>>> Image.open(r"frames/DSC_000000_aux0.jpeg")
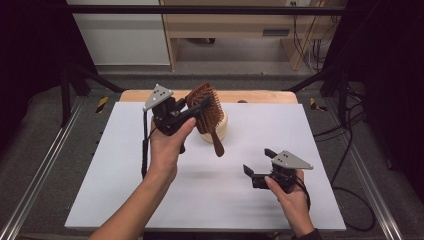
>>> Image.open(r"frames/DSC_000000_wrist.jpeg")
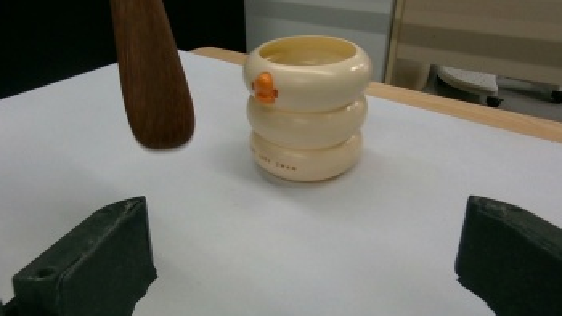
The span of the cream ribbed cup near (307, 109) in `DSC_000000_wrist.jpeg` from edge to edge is 9.6 cm.
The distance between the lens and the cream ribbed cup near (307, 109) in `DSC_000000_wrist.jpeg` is 25.6 cm.
